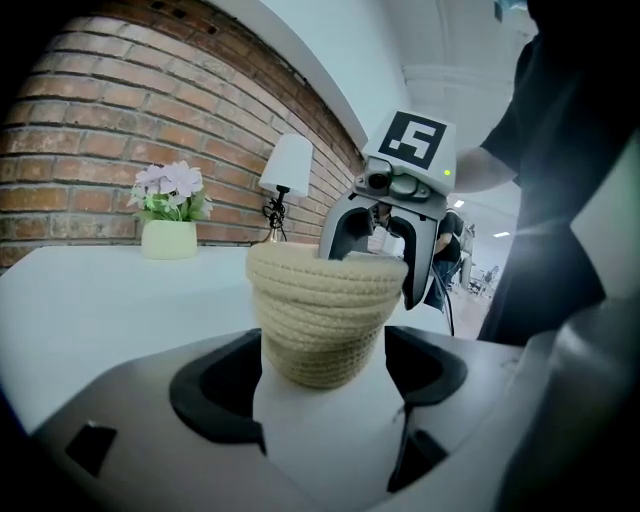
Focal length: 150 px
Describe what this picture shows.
A cream rope basket is held at a white table by a gripper in the foreground and another with a black-and-white marker, with a potted flower plant and a lamp by a brick wall and a person in dark clothing on the right.
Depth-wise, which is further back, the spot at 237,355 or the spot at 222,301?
The spot at 222,301.
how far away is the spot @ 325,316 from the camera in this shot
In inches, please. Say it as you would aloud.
Three inches.
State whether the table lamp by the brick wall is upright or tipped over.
Upright
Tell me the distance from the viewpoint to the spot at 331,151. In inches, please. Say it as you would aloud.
Twenty-eight inches.
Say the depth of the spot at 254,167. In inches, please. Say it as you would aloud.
Seventeen inches.
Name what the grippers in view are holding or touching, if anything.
A cream woven rope basket
